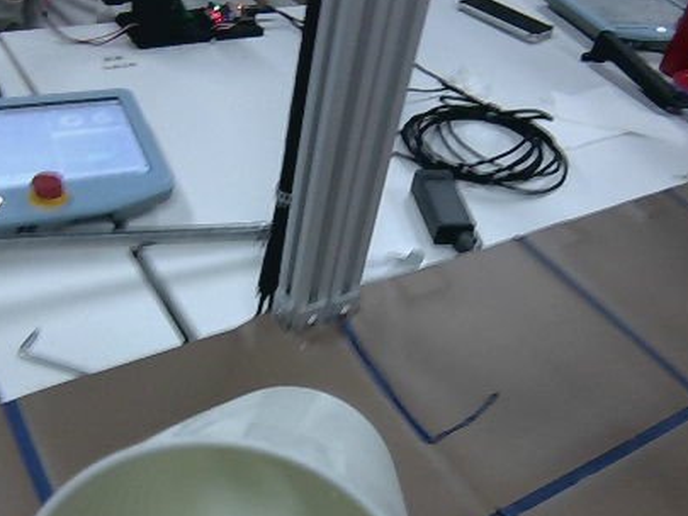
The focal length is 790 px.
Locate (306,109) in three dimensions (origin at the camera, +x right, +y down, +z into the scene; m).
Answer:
(-0.024, -0.097, 0.527)

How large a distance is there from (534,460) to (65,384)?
35.8 centimetres

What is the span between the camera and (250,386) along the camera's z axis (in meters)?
0.599

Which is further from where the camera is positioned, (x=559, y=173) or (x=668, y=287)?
(x=559, y=173)

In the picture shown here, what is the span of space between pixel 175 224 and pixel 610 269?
0.478m

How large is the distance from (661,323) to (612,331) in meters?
0.063

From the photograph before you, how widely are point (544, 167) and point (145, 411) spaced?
0.727 metres

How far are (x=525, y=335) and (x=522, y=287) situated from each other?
8.0cm

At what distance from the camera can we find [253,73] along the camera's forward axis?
1267 mm

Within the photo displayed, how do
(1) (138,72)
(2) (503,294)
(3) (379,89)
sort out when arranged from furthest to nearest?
1. (1) (138,72)
2. (2) (503,294)
3. (3) (379,89)

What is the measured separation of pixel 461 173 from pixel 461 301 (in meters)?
0.335

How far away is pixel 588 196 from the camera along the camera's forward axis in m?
1.065

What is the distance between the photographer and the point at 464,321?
724 mm

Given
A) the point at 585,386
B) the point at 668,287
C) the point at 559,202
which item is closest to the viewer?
the point at 585,386

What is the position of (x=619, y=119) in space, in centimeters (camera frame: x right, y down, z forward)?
(44.6, -22.4, 128.7)

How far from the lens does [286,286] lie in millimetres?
599

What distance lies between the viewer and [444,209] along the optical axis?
0.926 meters

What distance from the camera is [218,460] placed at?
205 millimetres

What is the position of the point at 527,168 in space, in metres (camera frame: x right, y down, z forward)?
(0.250, -0.121, 1.080)

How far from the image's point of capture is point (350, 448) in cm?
17.5

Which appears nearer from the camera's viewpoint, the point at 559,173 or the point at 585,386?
the point at 585,386

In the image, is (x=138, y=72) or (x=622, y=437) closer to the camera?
(x=622, y=437)

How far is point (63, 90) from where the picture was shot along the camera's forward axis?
108.5cm
